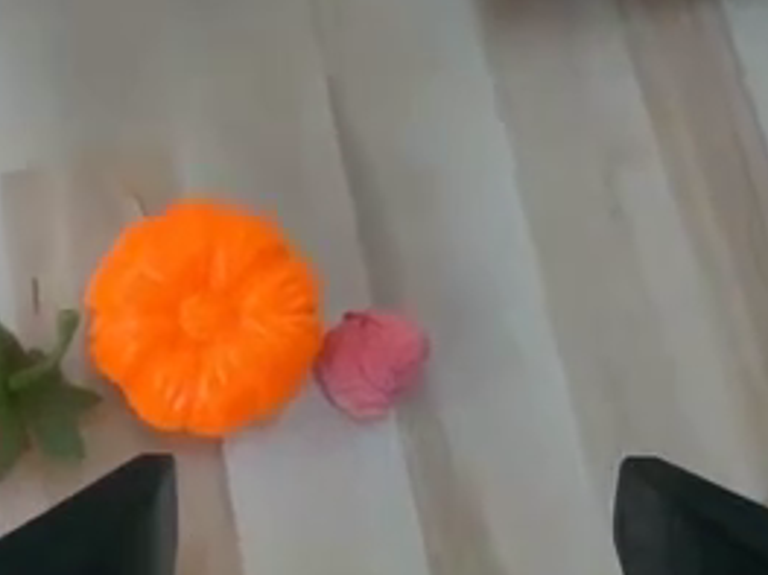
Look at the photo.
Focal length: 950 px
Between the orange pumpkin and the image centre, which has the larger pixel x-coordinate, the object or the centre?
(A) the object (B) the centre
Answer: (B) the centre
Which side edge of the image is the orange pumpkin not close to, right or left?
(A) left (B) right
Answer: (B) right
